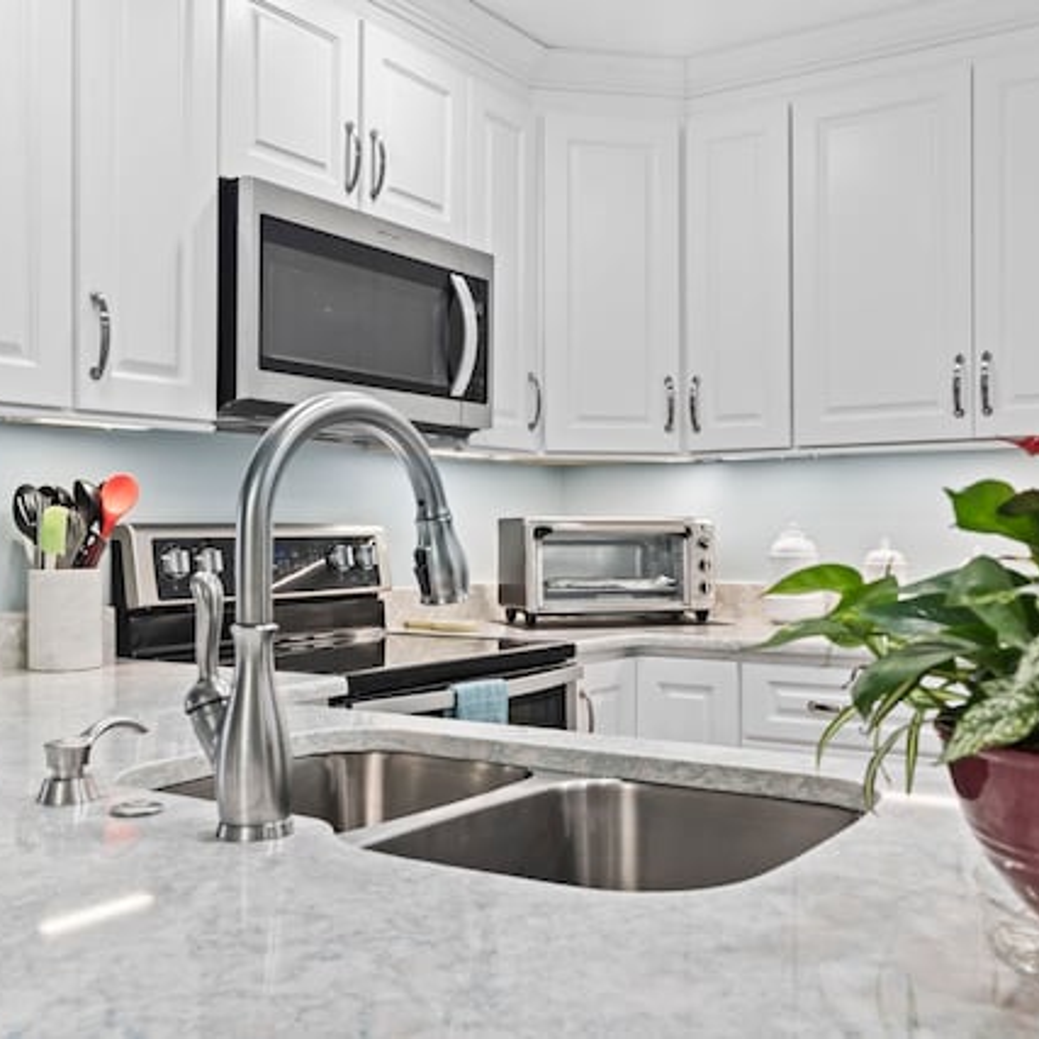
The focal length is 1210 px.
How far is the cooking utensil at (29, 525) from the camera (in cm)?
237.3
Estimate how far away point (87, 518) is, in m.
2.422
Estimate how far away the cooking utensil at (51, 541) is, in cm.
232.4
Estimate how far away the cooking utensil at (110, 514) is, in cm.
242.2
